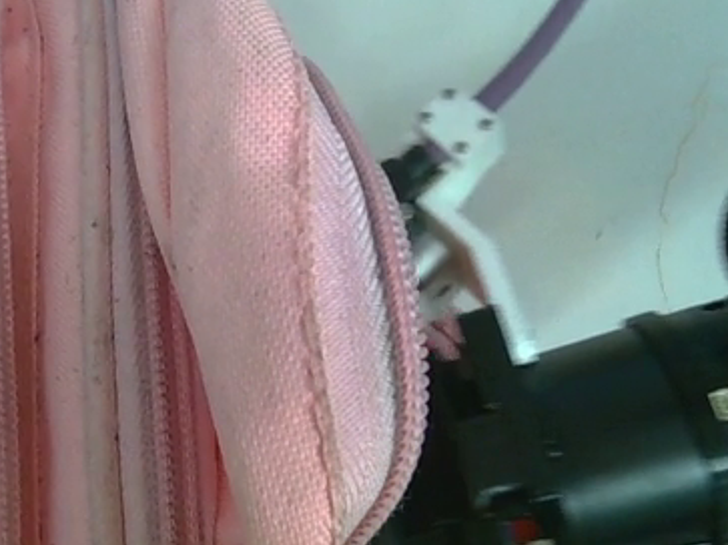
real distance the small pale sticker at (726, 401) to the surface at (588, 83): 12.2 inches.
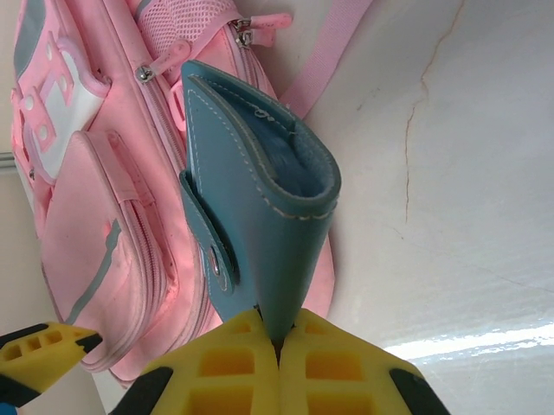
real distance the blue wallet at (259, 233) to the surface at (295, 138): 1.0 inches.
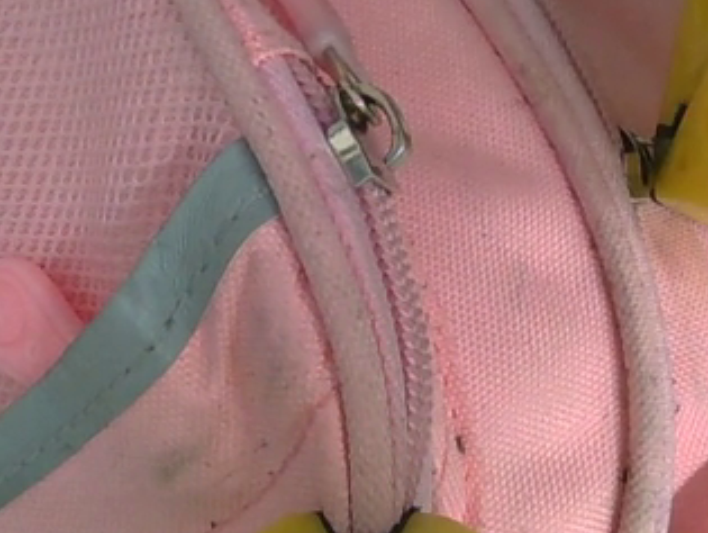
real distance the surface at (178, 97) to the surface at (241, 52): 0.4 inches.
